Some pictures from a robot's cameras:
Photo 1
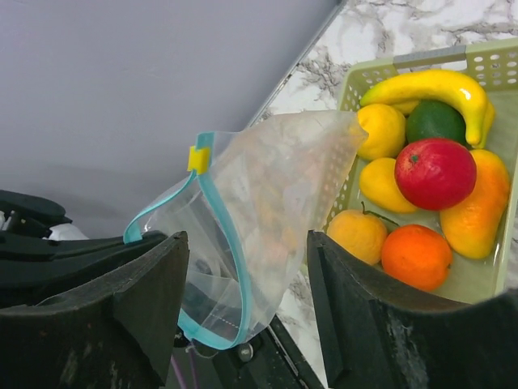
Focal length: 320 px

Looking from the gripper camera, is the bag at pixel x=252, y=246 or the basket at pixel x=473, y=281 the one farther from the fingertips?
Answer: The basket
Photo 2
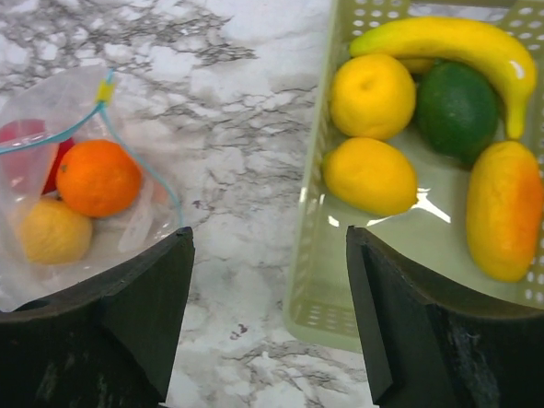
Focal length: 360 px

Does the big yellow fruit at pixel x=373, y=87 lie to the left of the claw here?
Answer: No
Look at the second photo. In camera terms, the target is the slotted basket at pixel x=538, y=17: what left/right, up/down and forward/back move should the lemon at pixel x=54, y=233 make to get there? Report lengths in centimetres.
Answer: 42.2 centimeters to the right, 18.3 centimeters up, 3.6 centimeters back
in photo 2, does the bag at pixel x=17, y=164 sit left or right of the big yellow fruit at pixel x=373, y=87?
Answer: Left
